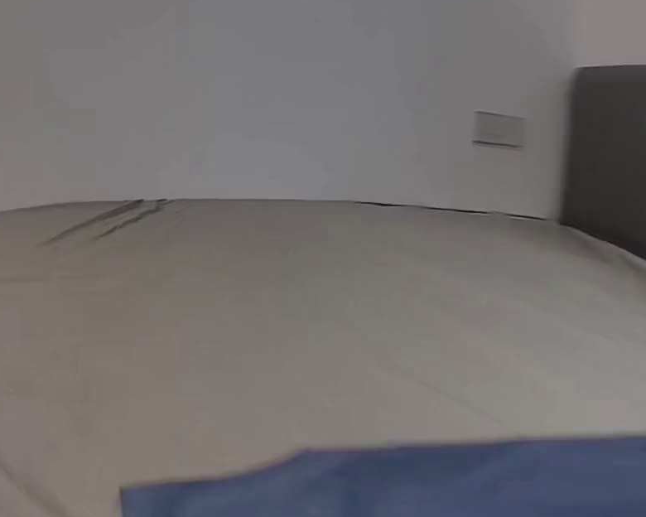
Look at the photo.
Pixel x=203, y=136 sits 1.22 m from the camera.
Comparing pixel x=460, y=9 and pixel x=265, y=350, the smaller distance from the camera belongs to pixel x=265, y=350.
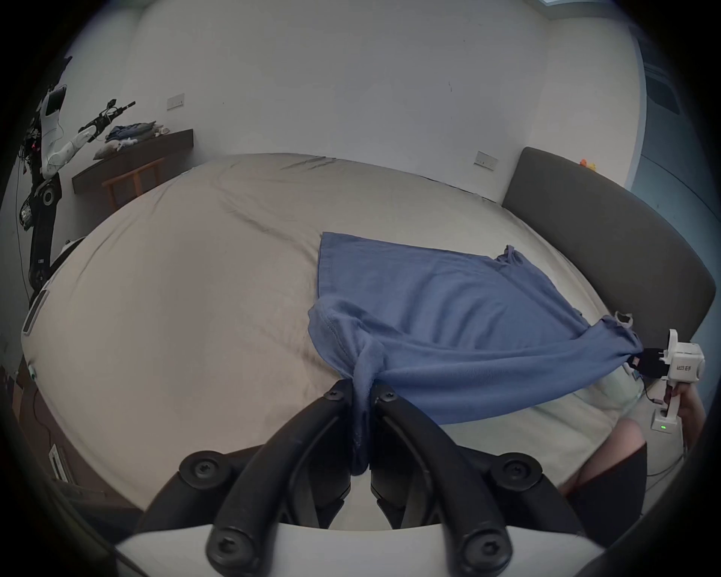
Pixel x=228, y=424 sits 0.15 m from the camera.
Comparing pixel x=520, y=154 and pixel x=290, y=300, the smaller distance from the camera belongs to pixel x=290, y=300.
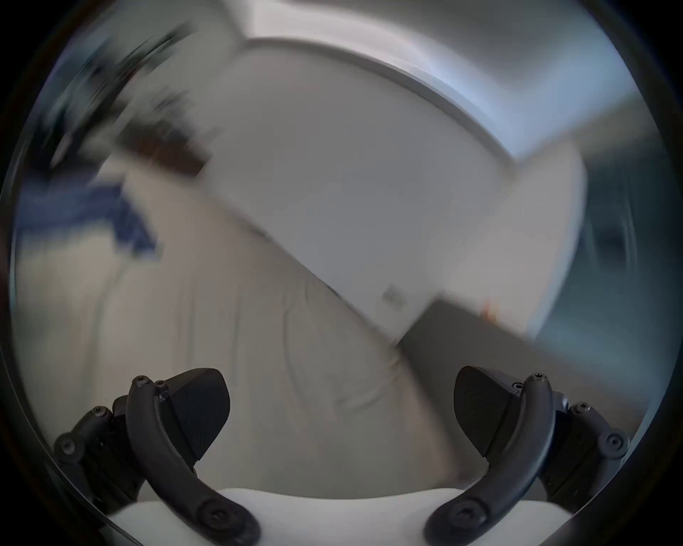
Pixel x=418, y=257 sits 1.38 m from the camera.
